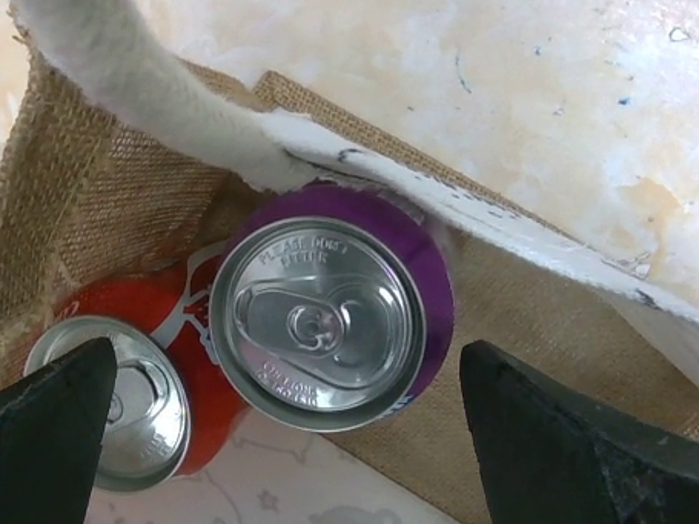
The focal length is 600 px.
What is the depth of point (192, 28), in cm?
25.3
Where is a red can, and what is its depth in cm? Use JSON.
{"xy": [165, 303], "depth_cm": 17.2}
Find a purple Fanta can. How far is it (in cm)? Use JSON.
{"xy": [332, 303], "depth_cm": 14.3}
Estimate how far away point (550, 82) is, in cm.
21.9
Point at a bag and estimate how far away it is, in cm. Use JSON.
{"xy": [94, 202], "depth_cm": 14.8}
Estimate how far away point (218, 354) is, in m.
0.151
